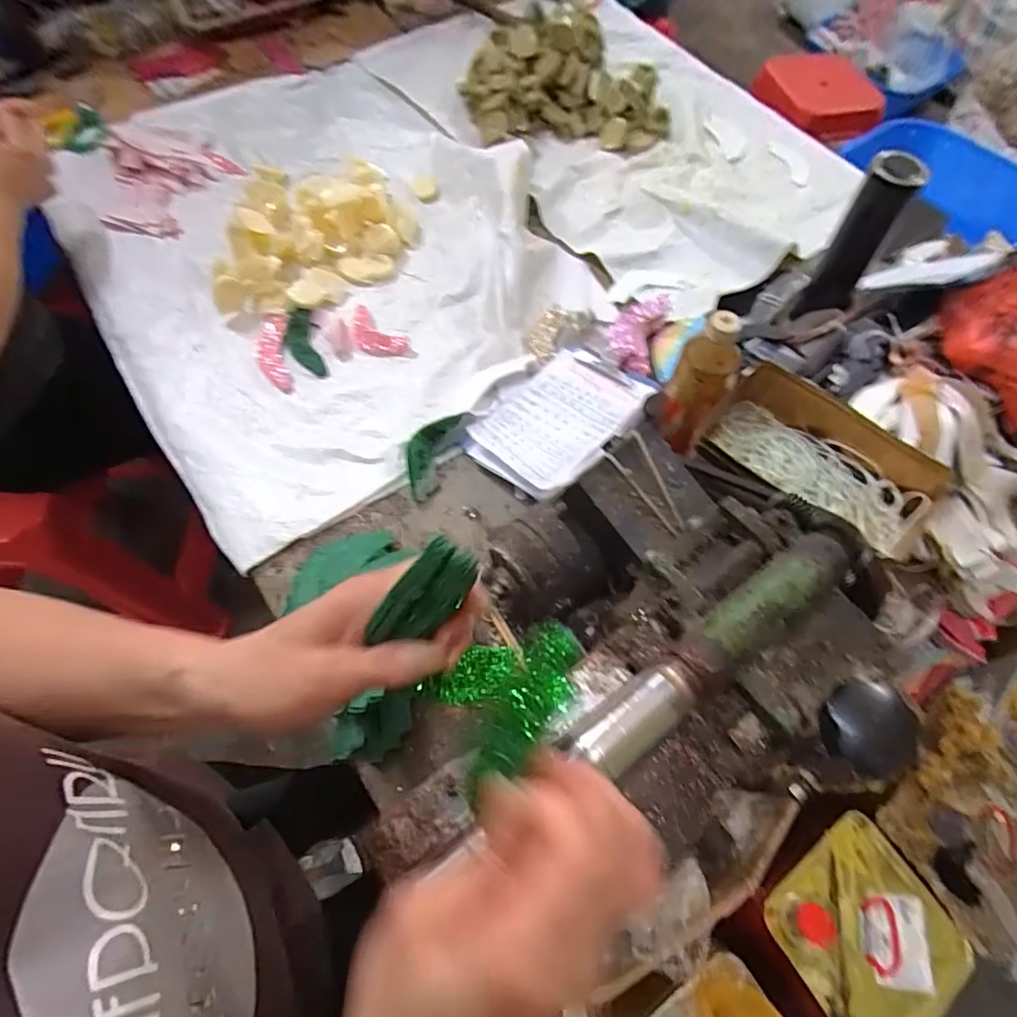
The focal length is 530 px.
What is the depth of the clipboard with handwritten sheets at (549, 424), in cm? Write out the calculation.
Edge pixels: (501, 479), (612, 369)
Physical size: about 19.1 cm
Size in pixels = sqrt((612 - 501)^2 + (479 - 369)^2) = 156 px
Distance from the camera = focal length * physical size / size in pixels = 530 * 19.1 / 156 = 64.9 cm
